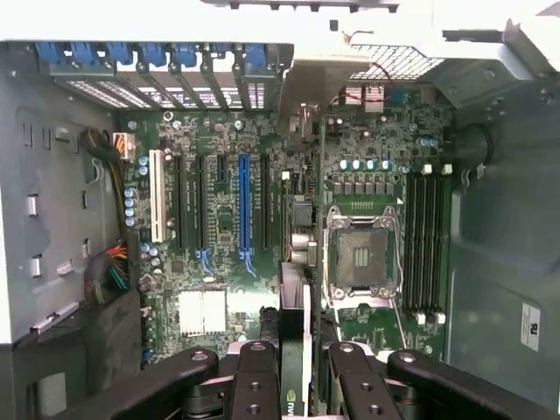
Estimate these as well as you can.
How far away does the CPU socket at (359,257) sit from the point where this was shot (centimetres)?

The depth is 34.4 cm.

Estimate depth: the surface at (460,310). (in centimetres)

Looks like 33.1 cm.

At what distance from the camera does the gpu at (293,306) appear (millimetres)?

It's about 127 mm away.

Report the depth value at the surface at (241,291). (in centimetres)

It's 34.2 cm away.

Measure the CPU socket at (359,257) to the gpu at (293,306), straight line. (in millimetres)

It's about 229 mm.

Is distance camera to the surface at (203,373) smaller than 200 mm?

yes

